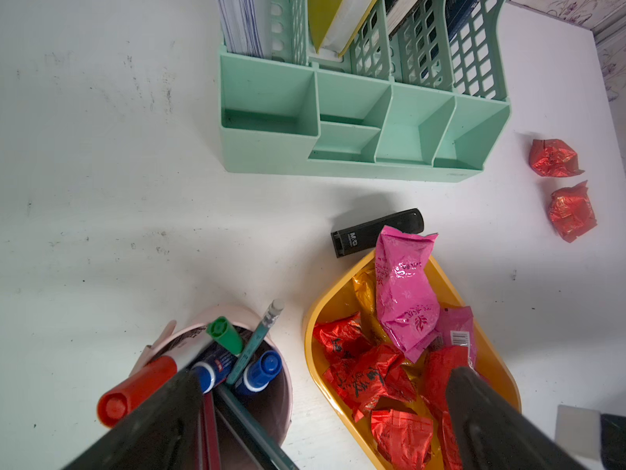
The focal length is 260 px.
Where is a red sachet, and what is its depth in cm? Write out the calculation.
Pixel: (401, 431)
Edge pixels: (375, 439), (431, 439)
Size in pixels = 431 - 375 = 56 px
Real size ≈ 4.9 cm
Distance from the camera = focal length · real size / size in pixels = 260 · 4.9 / 56 = 22.8 cm
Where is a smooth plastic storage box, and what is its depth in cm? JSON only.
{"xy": [401, 111], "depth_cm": 31.3}
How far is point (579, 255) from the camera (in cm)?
45.0
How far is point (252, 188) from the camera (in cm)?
29.8
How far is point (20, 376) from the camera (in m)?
0.218
